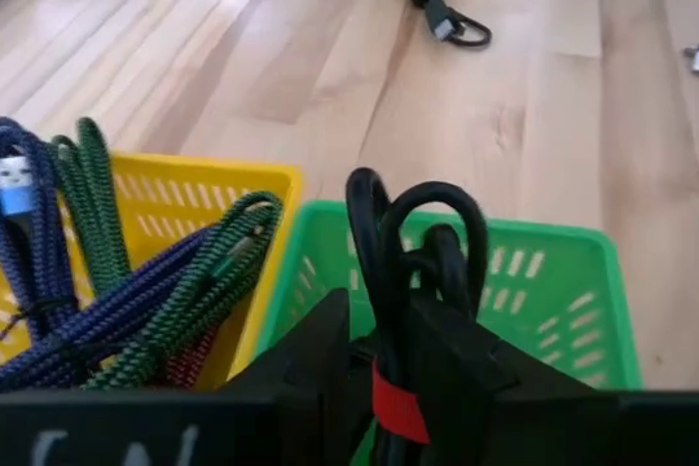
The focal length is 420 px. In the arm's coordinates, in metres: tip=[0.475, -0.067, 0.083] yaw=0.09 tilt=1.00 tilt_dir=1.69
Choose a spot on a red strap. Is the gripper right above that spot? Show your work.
Red strap: pixel (396, 409)
Going straight down, the gripper lands at: (380, 310)
Error right in the picture: about 0.003 m
Error up in the picture: about -0.023 m
Picture right, in the arm's axes = (cos(yaw), sin(yaw)) = (cos(0.09), sin(0.09)) = (0.996, 0.090)
Picture up, in the arm's axes = (-sin(yaw), cos(yaw)) = (-0.090, 0.996)
Move = error right * picture right + error up * picture up = 0.003 * (0.996, 0.090) + (-0.023) * (-0.090, 0.996) = (0.005, -0.023) m
New position = tip + move = (0.475, -0.067) + (0.005, -0.023) = (0.480, -0.090) m
Length of the move = sqrt(0.005^2 + (-0.023)^2) = 0.024 m
Lined up (within 0.02 m)? 0.024 >= 0.02, so no
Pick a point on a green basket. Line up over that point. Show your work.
Green basket: pixel (554, 308)
Going straight down, the gripper lands at: (380, 310)
Error right in the picture: about 0.070 m
Error up in the picture: about 0.025 m
Picture right, in the arm's axes = (cos(yaw), sin(yaw)) = (cos(0.09), sin(0.09)) = (0.996, 0.090)
Picture up, in the arm's axes = (-sin(yaw), cos(yaw)) = (-0.090, 0.996)
Move = error right * picture right + error up * picture up = 0.070 * (0.996, 0.090) + 0.025 * (-0.090, 0.996) = (0.067, 0.031) m
New position = tip + move = (0.475, -0.067) + (0.067, 0.031) = (0.542, -0.036) m
Length of the move = sqrt(0.067^2 + 0.031^2) = 0.074 m
Lined up to begin with (within 0.02 m)? 0.074 >= 0.02, so no
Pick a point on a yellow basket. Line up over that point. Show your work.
Yellow basket: pixel (177, 192)
Going straight down, the gripper lands at: (380, 310)
Error right in the picture: about -0.085 m
Error up in the picture: about 0.077 m
Picture right, in the arm's axes = (cos(yaw), sin(yaw)) = (cos(0.09), sin(0.09)) = (0.996, 0.090)
Picture up, in the arm's axes = (-sin(yaw), cos(yaw)) = (-0.090, 0.996)
Move = error right * picture right + error up * picture up = -0.085 * (0.996, 0.090) + 0.077 * (-0.090, 0.996) = (-0.092, 0.069) m
New position = tip + move = (0.475, -0.067) + (-0.092, 0.069) = (0.383, 0.002) m
Length of the move = sqrt((-0.092)^2 + 0.069^2) = 0.115 m
Lined up to begin with (within 0.02 m)? 0.115 >= 0.02, so no
